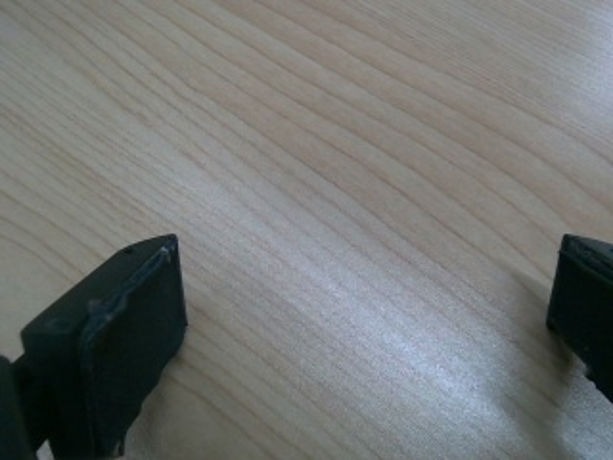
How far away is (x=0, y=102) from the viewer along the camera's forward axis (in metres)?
0.14

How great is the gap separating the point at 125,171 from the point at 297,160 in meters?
0.05

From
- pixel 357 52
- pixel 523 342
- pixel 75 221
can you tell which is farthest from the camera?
pixel 357 52

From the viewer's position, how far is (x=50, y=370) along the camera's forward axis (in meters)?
0.06

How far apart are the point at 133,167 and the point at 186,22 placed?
0.07 m

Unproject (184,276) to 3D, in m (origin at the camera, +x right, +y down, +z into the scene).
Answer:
(-0.031, 0.012, 0.108)

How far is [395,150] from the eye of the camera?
0.403 ft

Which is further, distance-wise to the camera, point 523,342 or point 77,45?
point 77,45

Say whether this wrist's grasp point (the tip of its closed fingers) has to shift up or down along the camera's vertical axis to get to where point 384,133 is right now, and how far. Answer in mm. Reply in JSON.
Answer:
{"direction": "up", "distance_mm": 36}

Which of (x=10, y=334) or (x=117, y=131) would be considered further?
(x=117, y=131)

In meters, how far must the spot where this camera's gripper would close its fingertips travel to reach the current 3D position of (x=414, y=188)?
0.02

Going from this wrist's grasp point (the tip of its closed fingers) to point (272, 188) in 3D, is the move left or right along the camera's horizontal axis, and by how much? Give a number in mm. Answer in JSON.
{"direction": "left", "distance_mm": 24}

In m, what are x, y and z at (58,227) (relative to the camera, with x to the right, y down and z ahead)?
(-0.068, -0.001, 0.117)

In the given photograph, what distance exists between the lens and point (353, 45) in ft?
0.47

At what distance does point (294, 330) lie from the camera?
10.0 centimetres

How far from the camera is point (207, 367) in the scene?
0.10m

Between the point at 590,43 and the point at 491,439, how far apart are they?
0.14m

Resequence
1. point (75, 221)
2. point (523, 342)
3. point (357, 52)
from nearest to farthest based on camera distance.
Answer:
point (523, 342), point (75, 221), point (357, 52)

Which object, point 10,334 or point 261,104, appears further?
point 261,104

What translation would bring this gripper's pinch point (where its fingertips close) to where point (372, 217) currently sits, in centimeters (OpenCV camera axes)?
(0.3, -1.0, 0.1)

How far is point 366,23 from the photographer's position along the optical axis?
0.490 feet

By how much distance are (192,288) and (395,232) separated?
0.178 ft

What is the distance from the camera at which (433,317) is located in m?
0.10

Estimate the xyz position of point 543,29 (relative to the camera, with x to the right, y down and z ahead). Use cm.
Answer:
(8.5, -7.2, 14.4)

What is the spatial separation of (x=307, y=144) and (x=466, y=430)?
8.6 centimetres

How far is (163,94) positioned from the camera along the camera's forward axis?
138 millimetres

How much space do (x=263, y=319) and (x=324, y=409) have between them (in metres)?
0.03
